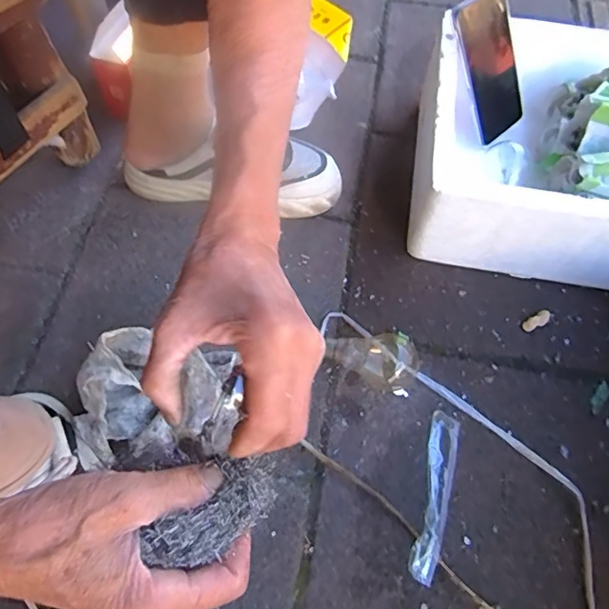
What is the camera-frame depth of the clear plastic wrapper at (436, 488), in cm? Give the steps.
Edges: (447, 415), (421, 584)
Physical span parallel to the image plane: about 15.4 cm
Apparent span = sqrt((447 - 421)^2 + (584 - 415)^2) = 171 px
Focal length: about 510 px
Distance = focal length * physical span / apparent span = 510 * 15.4 / 171 = 45.9 cm
